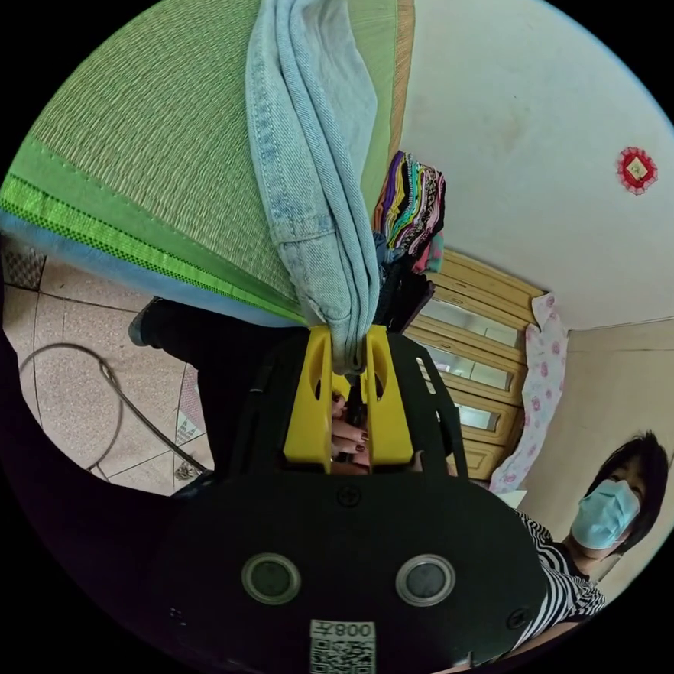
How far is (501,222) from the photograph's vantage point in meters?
1.023

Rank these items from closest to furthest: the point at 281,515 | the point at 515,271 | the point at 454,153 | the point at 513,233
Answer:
1. the point at 281,515
2. the point at 454,153
3. the point at 513,233
4. the point at 515,271

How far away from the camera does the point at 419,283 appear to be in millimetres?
1232

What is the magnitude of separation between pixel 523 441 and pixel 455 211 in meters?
1.938

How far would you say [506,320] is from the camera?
60.55 inches

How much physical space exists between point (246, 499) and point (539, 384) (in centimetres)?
231.6

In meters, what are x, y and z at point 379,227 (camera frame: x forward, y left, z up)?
(0.976, -0.205, 0.546)

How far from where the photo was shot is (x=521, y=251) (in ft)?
3.769

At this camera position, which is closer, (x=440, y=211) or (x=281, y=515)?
(x=281, y=515)

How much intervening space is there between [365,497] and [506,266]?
6.841ft

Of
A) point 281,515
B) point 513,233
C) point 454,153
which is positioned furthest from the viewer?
point 513,233

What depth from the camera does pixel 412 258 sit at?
46.31 inches

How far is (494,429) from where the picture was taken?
5.050ft

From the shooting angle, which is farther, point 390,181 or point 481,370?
point 481,370

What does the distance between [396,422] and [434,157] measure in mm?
1307

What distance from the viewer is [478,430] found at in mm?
1552

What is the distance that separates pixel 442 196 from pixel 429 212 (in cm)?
14.7

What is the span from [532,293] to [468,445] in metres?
1.521

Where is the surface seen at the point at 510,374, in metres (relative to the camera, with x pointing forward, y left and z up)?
(1.543, -1.573, -0.342)

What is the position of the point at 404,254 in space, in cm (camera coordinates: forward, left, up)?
(120.9, -40.6, 50.0)

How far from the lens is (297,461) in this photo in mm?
63

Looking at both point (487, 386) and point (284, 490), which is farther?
point (487, 386)

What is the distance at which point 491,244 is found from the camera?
127.8 cm
